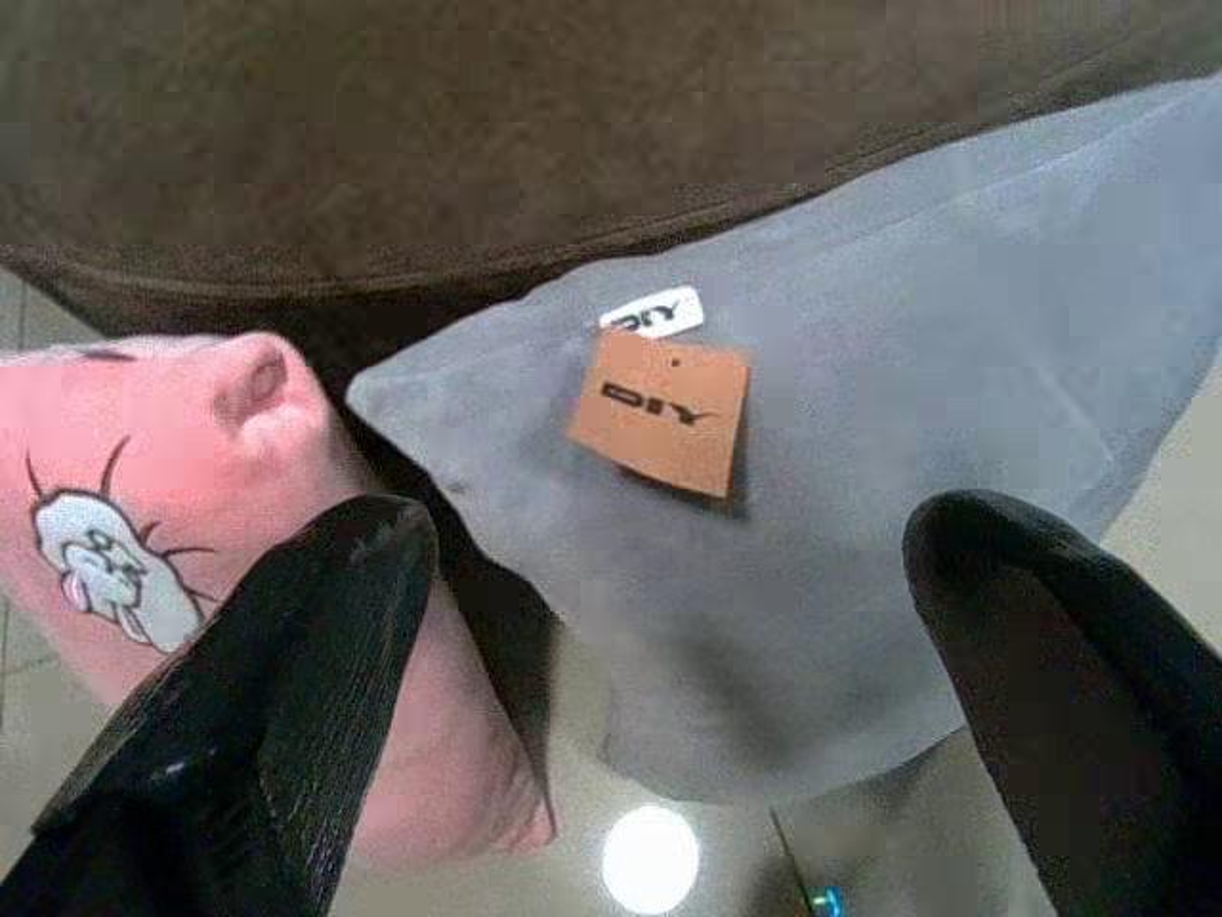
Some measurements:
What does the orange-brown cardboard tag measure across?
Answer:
44 mm
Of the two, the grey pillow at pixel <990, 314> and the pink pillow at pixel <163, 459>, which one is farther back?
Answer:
the pink pillow
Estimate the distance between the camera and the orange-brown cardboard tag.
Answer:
210 mm
